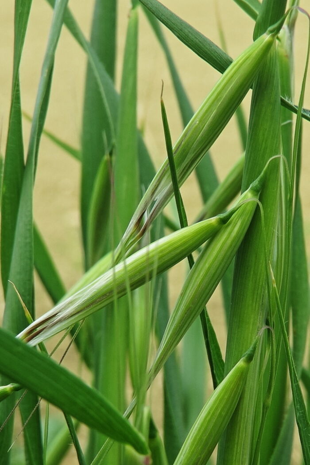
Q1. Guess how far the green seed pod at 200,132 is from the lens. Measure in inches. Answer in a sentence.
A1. Measured from the camera, the green seed pod at 200,132 is 3.1 inches away.

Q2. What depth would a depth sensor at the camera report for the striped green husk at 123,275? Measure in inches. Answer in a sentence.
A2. From the look of it, the striped green husk at 123,275 is 2.9 inches from the camera.

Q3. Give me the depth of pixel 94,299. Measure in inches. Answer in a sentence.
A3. The camera is separated from pixel 94,299 by 2.9 inches.

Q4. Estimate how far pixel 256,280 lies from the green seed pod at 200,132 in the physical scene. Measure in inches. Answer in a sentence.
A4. Between the green seed pod at 200,132 and pixel 256,280, the distance is 0.6 inches.

